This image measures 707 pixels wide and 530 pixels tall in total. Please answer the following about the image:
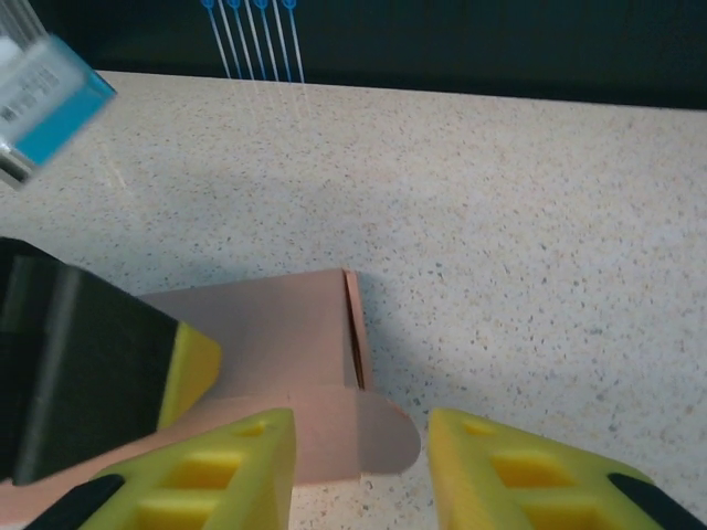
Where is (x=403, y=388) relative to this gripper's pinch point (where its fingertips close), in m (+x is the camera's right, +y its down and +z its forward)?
(0.027, 0.035, 0.160)

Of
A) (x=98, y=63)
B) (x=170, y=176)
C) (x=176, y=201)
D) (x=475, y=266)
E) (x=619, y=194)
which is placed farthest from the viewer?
(x=98, y=63)

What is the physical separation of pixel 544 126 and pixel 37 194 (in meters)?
0.50

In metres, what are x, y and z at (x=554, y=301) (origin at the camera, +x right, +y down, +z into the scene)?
(0.130, 0.021, 0.282)

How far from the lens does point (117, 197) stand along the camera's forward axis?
40.9 cm

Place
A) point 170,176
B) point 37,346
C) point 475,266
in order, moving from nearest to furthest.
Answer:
1. point 37,346
2. point 475,266
3. point 170,176

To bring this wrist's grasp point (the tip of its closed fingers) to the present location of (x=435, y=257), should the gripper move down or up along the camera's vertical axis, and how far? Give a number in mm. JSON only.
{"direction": "up", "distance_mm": 43}

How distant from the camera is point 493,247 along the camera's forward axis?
0.32 metres

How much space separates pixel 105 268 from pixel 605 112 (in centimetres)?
48.1

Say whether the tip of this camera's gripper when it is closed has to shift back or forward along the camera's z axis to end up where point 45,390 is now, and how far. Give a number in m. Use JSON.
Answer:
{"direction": "forward", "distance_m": 0.022}

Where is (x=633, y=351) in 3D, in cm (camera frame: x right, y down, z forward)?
(16.5, 4.9, 25.3)

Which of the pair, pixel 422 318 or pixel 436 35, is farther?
pixel 436 35

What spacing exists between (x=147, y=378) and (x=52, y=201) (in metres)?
0.38

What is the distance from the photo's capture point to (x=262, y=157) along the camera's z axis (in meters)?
0.43

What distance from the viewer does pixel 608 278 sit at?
0.951 feet

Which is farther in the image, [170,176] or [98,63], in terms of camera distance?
[98,63]

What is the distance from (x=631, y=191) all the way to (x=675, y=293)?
0.10m

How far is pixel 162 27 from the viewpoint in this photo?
0.56 metres

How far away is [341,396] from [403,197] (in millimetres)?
236

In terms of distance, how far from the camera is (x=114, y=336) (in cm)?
12.6

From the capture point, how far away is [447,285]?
300 millimetres

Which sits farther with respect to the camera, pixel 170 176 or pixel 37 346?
pixel 170 176

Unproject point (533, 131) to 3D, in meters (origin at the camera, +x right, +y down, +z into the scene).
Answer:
(0.171, -0.132, 0.413)

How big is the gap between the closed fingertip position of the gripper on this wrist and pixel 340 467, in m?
0.07

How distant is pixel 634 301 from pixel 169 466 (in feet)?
0.97

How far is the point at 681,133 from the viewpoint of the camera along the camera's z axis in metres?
0.39

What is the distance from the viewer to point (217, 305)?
0.793 ft
